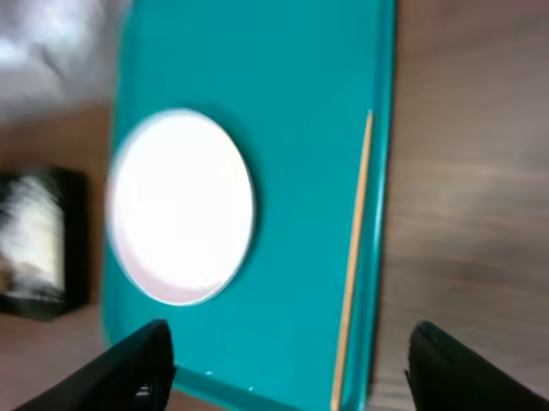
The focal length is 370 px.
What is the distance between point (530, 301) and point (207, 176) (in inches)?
10.96

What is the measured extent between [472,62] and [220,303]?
0.292 m

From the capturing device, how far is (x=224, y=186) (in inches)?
13.70

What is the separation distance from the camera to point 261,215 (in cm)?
33.5

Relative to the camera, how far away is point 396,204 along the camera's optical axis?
279 millimetres

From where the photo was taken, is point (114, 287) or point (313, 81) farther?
point (114, 287)

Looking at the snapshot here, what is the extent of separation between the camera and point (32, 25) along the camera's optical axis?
1.495 ft

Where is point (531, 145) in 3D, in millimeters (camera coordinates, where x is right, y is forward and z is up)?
(169, 236, 40)

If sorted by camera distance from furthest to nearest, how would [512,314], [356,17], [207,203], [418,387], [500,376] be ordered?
[207,203], [356,17], [512,314], [418,387], [500,376]

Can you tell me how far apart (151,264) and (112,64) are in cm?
24.1

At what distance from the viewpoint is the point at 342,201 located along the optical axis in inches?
11.67

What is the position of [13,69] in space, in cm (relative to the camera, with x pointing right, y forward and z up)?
(-33.5, 48.5, 17.5)

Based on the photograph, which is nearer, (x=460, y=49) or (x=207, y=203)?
(x=460, y=49)

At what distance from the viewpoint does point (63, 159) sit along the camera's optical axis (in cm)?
48.9

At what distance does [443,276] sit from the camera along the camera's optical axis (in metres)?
0.261

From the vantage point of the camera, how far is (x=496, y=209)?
24.5 cm

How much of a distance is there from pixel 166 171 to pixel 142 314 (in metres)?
0.159

